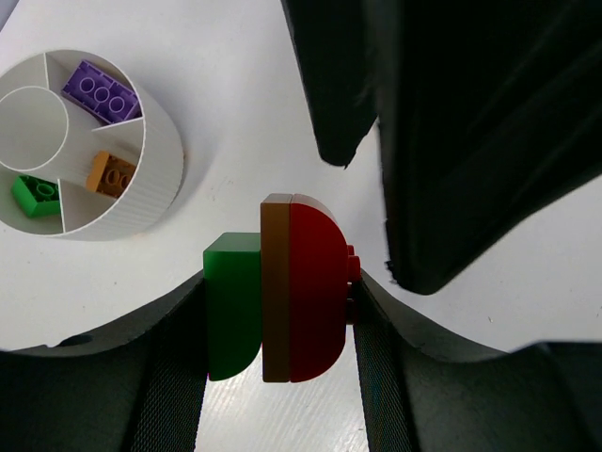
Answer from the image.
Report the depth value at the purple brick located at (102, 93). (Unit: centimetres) 29.7 centimetres
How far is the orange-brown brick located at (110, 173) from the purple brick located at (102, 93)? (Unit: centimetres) 6.7 centimetres
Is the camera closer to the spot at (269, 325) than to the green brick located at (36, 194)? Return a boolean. true
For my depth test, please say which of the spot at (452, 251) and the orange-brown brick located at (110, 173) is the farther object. the orange-brown brick located at (110, 173)
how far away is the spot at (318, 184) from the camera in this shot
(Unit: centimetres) 35.0 centimetres
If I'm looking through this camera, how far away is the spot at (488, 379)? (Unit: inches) 1.8 inches
